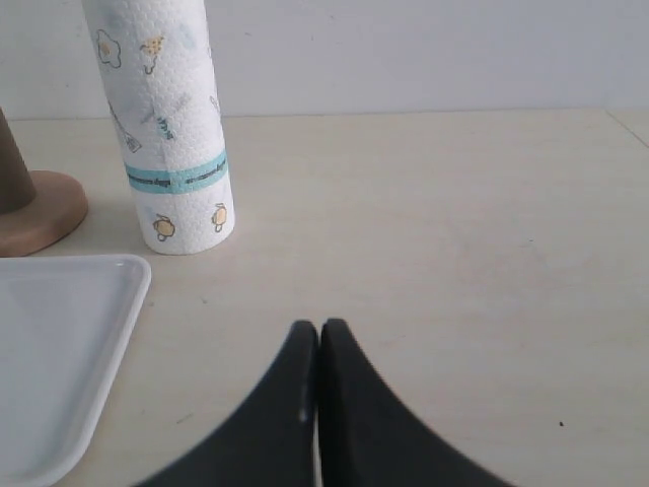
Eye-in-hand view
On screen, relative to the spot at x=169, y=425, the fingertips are higher.
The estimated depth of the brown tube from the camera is 46 cm.
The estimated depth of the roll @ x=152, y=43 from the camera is 33 cm.
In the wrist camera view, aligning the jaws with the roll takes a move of 11 cm left and 7 cm up.
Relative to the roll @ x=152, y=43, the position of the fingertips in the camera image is lower.
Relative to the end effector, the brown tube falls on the left.
